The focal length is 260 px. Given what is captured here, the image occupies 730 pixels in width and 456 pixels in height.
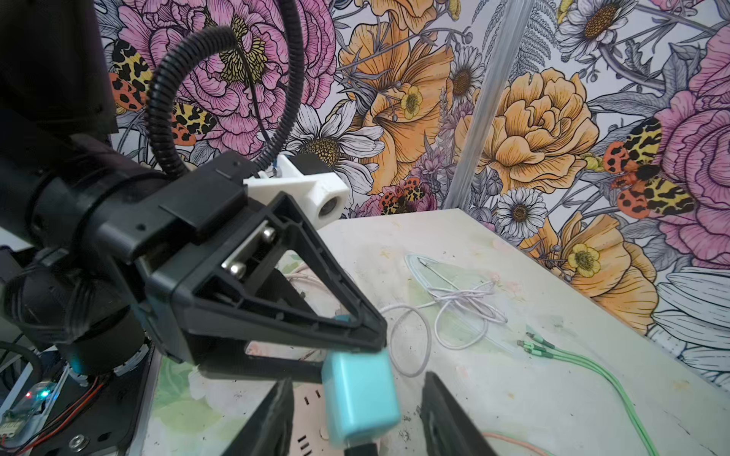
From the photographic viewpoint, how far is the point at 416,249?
0.561 m

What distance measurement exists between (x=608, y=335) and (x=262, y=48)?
29.68 inches

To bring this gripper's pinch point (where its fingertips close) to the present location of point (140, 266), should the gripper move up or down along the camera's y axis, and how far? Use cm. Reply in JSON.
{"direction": "up", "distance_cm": 4.3}

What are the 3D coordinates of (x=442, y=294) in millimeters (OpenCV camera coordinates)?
(150, 89, 452)

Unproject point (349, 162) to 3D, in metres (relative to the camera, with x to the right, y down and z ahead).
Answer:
(-0.019, -0.180, 0.631)

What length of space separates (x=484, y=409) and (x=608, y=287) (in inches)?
16.05

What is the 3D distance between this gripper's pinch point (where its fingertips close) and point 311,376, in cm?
5.6

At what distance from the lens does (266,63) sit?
47.1cm

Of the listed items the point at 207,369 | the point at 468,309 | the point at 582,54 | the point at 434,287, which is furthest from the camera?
the point at 582,54

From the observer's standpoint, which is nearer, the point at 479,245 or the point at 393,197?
the point at 479,245

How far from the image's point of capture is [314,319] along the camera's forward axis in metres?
0.106

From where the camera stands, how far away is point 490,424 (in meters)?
0.290

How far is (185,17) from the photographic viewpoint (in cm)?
40.3

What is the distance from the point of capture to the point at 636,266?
0.462 m

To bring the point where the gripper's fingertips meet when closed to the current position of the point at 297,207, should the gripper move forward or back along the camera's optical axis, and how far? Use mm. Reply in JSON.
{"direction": "forward", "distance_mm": 31}

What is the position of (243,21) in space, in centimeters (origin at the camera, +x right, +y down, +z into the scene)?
(-19.2, -34.8, 43.2)

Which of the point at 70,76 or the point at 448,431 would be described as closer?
the point at 448,431

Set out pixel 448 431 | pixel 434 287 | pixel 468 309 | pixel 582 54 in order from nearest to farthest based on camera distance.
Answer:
pixel 448 431, pixel 468 309, pixel 434 287, pixel 582 54

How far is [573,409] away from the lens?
31.6 cm

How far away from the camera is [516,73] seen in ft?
2.047

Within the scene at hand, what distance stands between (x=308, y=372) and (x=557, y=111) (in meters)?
0.700

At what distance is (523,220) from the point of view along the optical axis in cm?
64.6

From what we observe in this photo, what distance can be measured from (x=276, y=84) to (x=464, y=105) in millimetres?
481

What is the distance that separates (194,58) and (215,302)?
110 millimetres

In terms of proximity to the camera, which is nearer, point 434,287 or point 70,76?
point 70,76

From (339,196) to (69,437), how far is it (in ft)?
1.038

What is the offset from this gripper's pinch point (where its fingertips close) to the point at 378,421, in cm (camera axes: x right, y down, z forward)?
(0.9, 1.6, 0.7)
